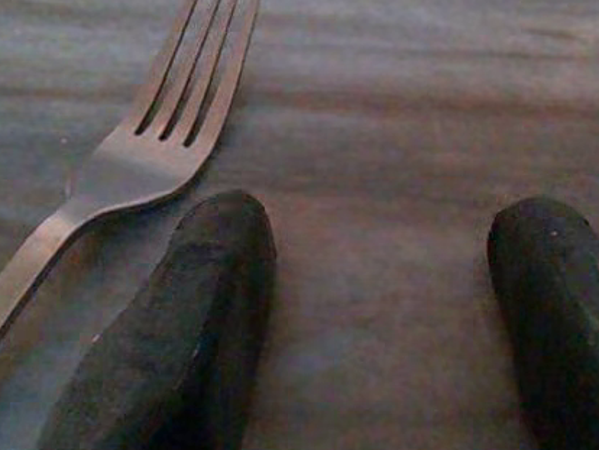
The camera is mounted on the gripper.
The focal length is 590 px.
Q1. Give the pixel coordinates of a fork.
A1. (168, 129)

